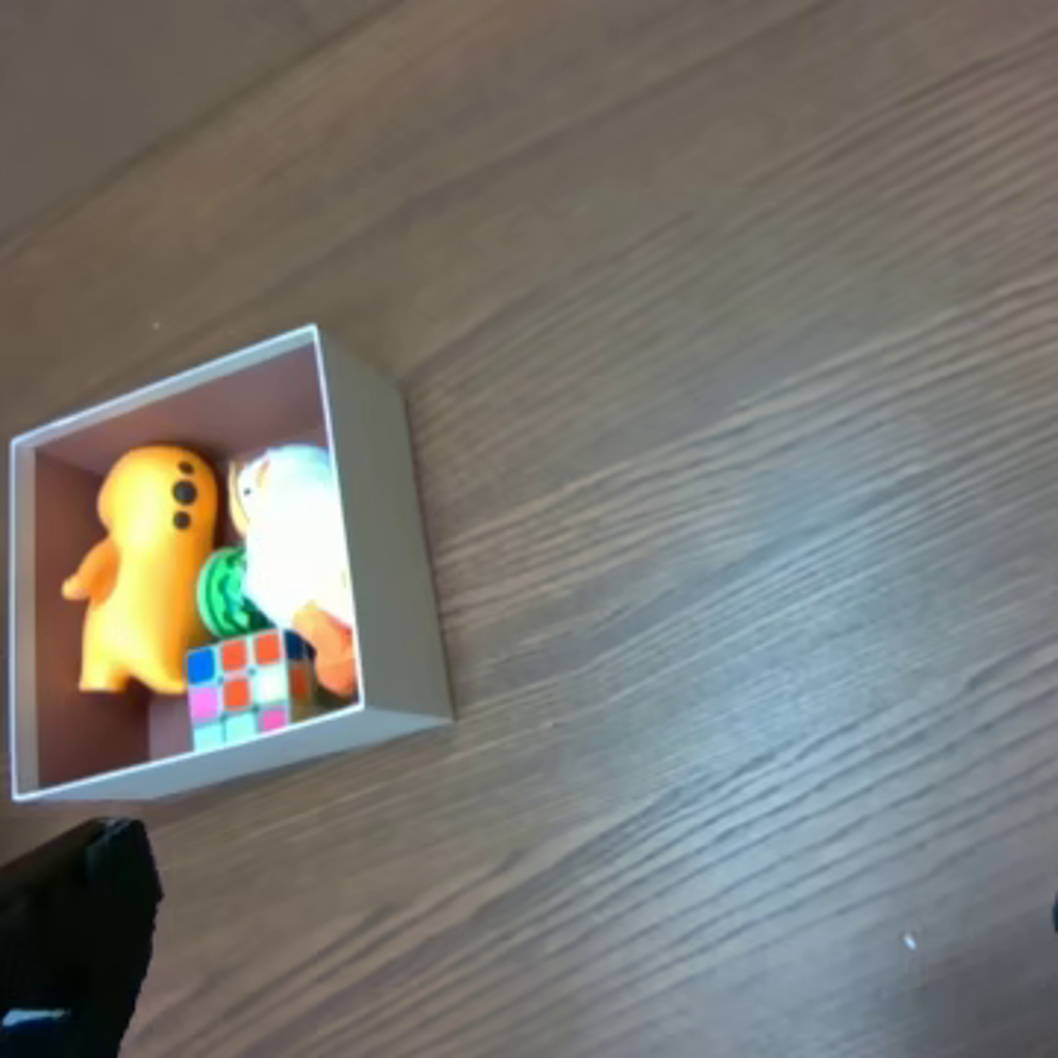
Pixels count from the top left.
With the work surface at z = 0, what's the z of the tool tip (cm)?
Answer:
The tips are 35.9 cm up.
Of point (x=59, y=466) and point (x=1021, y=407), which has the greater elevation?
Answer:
It's point (x=59, y=466).
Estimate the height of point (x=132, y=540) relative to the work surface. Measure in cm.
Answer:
Its height is 6.2 cm.
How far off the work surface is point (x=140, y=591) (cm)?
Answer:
It's 6.0 cm up.
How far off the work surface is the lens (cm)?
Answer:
It's 45.5 cm up.
